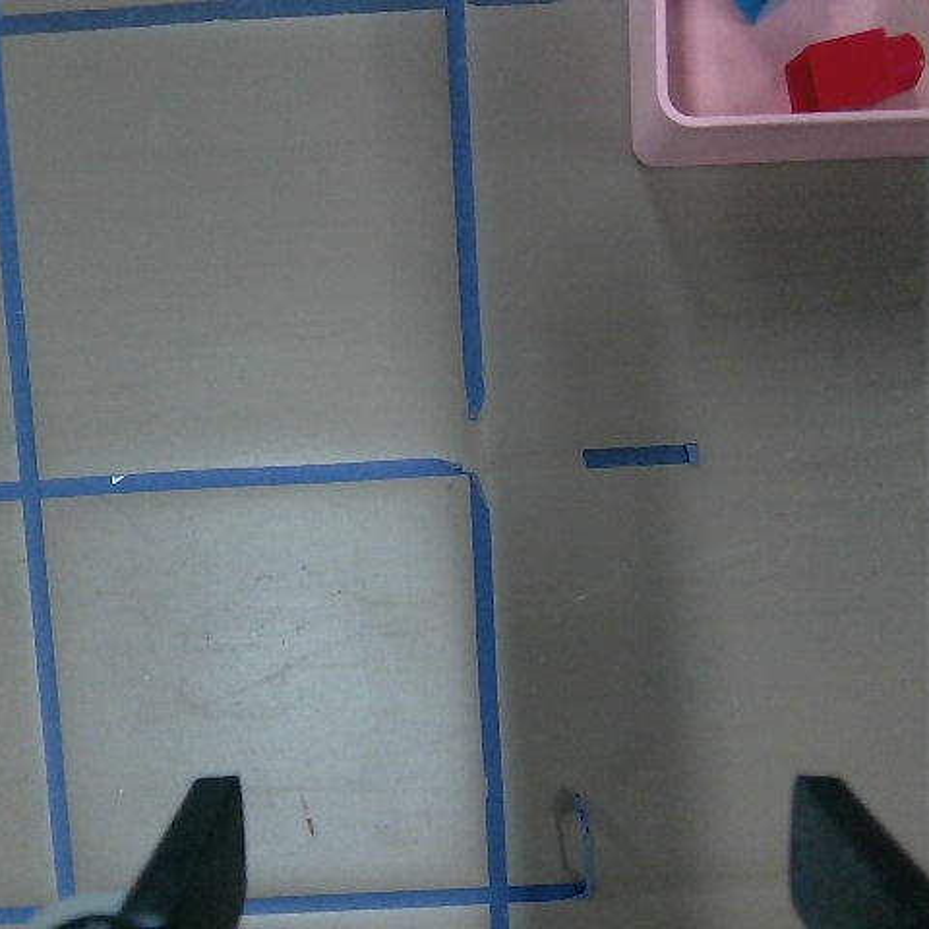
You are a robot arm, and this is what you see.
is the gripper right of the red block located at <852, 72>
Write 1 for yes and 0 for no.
0

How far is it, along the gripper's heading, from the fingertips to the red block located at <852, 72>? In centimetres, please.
It's 29.3 centimetres.

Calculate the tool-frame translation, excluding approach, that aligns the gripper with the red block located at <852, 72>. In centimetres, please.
The gripper should go 18.0 centimetres to the right and 21.8 centimetres up.

